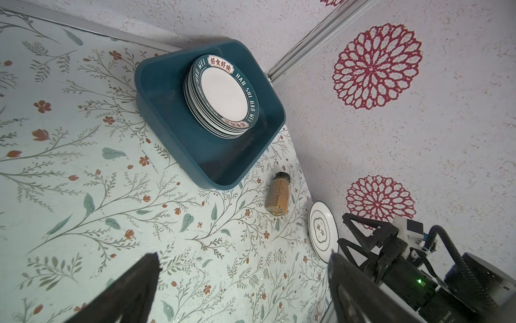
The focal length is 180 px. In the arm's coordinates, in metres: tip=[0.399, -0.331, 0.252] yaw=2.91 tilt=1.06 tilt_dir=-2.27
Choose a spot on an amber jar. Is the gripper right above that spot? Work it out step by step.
Amber jar: at (276, 204)
Where the gripper would land: (136, 254)
Error right in the picture ≈ 0.277 m
Error up in the picture ≈ 0.097 m
Picture right, in the arm's axes = (cos(yaw), sin(yaw)) = (cos(2.91), sin(2.91)) = (-0.973, 0.230)
Picture up, in the arm's axes = (-sin(yaw), cos(yaw)) = (-0.230, -0.973)
Move = error right · picture right + error up · picture up = 0.277 · (-0.973, 0.230) + 0.097 · (-0.230, -0.973) = (-0.292, -0.031) m
Goal = tip + move = (0.399, -0.331) + (-0.292, -0.031) = (0.107, -0.362) m
Distance to move = √((-0.292)² + (-0.031)²) = 0.294 m
Lined up (within 0.02 m)? 0.294 ≥ 0.02, so no
